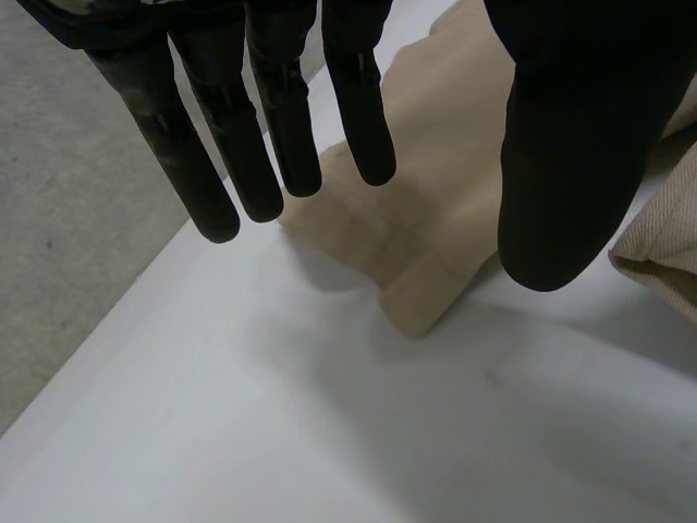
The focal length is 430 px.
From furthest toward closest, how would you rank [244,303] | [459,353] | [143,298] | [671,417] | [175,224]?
1. [175,224]
2. [143,298]
3. [244,303]
4. [459,353]
5. [671,417]

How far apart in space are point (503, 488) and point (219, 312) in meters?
0.236

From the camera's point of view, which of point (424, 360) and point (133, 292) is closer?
point (424, 360)

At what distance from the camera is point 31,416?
45.4cm

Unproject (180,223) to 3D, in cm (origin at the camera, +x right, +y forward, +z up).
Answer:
(-22.8, 57.5, 5.6)

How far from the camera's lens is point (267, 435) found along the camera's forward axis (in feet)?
0.612

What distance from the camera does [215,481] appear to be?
0.188 metres

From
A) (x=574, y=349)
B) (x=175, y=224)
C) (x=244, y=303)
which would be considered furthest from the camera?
(x=175, y=224)

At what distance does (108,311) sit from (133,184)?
0.162 metres

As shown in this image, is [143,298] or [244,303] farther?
[143,298]

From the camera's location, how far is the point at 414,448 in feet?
0.452

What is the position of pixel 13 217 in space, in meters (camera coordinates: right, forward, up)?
(-0.374, 0.471, 0.053)

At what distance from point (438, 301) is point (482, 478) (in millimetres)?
67

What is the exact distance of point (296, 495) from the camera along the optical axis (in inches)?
6.10

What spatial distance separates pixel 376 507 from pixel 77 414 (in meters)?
0.329

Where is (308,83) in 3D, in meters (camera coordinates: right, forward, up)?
(-0.063, 0.661, 0.282)

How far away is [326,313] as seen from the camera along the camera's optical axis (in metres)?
0.220

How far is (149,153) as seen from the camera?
545 mm

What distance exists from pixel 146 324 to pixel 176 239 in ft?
0.583

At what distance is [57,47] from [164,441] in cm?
47.9

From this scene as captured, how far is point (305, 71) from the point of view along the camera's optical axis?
2.163ft

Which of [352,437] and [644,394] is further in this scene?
[352,437]

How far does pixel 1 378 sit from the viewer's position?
47.8 centimetres
